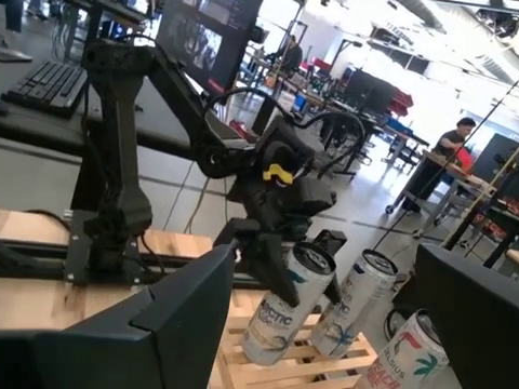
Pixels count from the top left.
Q: Down or up in the picture: which way must the black lid located at (378, 260) go to end up at the white can located at (410, 362)?
1. up
2. down
A: 2. down
Q: So, is the black lid located at (378, 260) currently left of my fingers?
1. Yes
2. No
A: 2. No
Q: Pick left or right: which side of the hand is the white can located at (410, 362) on in the photo?
1. right
2. left
A: 1. right
